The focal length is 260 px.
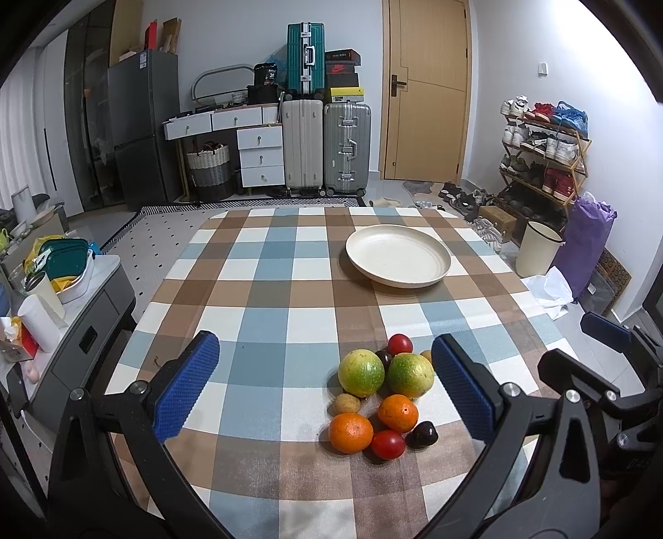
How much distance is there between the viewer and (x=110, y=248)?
4.425ft

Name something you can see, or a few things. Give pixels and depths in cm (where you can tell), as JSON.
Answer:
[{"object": "shoe rack", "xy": [543, 154]}, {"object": "white bin", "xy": [537, 254], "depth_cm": 99.4}, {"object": "dark plum", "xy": [424, 434], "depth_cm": 18.7}, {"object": "low grey cabinet", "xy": [81, 319]}, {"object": "table", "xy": [265, 299], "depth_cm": 37.7}, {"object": "cream plate", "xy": [398, 256], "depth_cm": 46.8}]

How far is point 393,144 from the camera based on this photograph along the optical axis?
7.243ft

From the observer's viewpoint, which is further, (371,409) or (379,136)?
(379,136)

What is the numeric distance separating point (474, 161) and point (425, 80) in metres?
0.97

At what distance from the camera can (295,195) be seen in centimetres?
193.6

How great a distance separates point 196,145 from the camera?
193.3 centimetres

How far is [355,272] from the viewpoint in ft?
1.43

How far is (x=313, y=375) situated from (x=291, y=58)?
76.41 inches

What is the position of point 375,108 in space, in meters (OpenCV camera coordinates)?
(0.463, -1.386, 1.997)

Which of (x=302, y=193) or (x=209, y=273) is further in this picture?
(x=302, y=193)

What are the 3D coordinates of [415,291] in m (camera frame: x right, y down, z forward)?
(0.146, 0.050, 0.391)

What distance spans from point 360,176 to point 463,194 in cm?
89.7

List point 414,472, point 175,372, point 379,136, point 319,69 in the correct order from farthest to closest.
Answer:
point 379,136 → point 319,69 → point 414,472 → point 175,372

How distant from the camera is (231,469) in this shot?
0.17 m

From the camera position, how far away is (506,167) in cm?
136.0

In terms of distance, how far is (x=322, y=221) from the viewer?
595 mm

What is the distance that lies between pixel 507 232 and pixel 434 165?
1.27m
